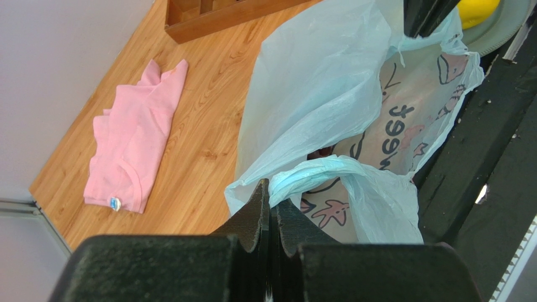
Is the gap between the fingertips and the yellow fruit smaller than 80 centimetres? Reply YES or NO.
YES
